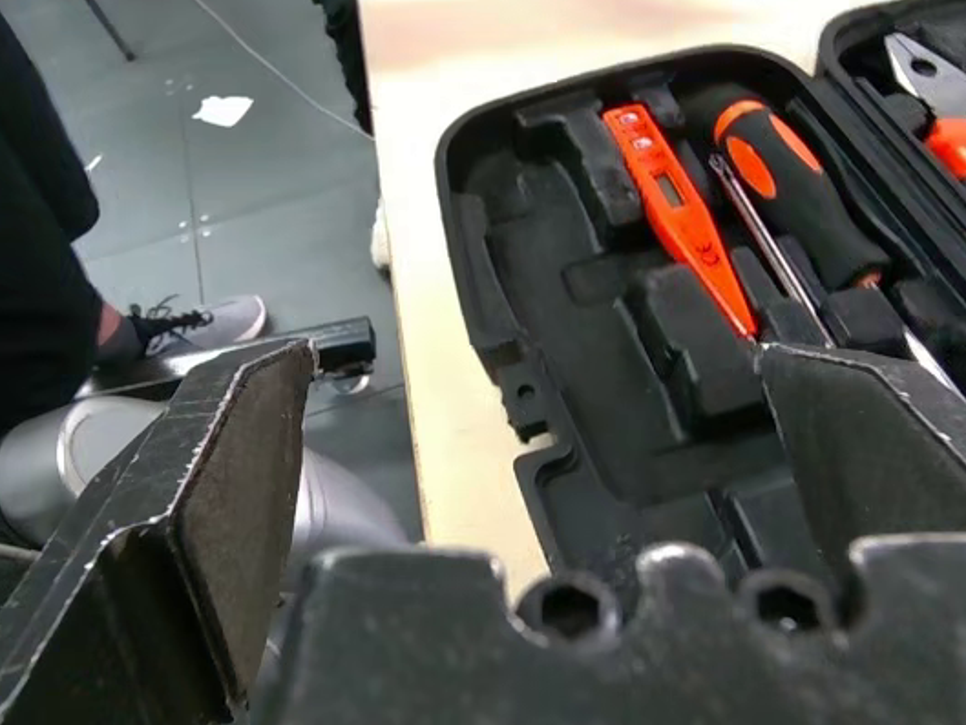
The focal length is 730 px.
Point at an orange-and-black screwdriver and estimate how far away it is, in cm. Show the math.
Pixel: (678, 216)
Opposite edges: (657, 237), (707, 209)
Span in the image = sqrt((707 - 657)^2 + (237 - 209)^2) = 57 px
Real span: about 1.8 cm
Distance from the camera = focal length * real span / span in the image = 730 * 1.8 / 57 = 23.1 cm
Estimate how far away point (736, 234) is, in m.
0.239
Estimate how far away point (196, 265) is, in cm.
124.4
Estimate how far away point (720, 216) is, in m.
0.244
